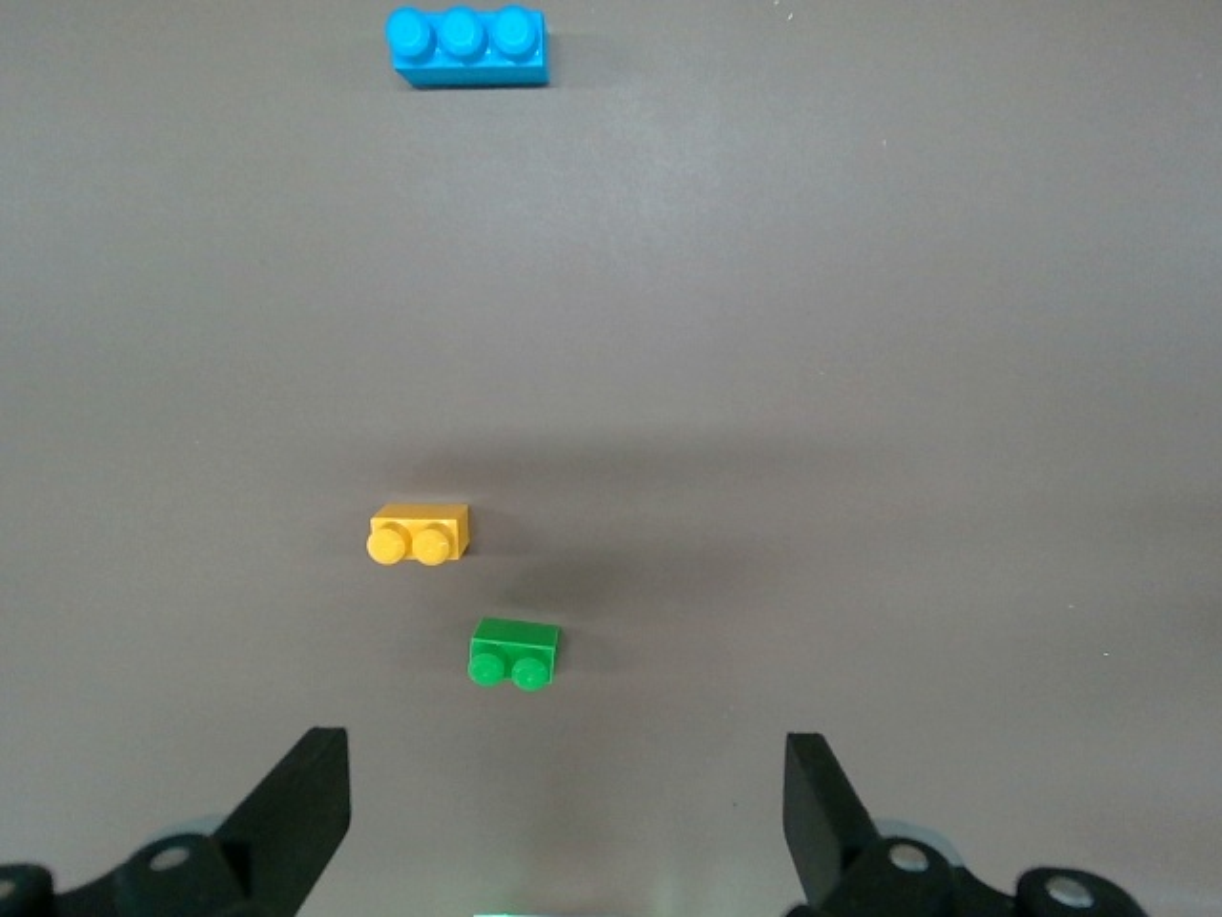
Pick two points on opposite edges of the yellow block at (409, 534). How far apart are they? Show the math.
Physical span ≈ 6.9 cm
Edge pixels: (369, 534), (468, 534)
Apparent span = 468 − 369 = 99 px
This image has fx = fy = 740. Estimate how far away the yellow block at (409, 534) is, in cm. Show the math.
Depth = focal length × physical span / apparent span = 740 × 6.9 / 99 = 51.6 cm
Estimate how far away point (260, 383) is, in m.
0.54
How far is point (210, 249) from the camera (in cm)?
51.4
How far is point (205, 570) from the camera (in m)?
0.58
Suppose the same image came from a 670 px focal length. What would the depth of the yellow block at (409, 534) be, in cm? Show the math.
Depth = focal length × physical span / apparent span = 670 × 6.9 / 99 = 46.7 cm
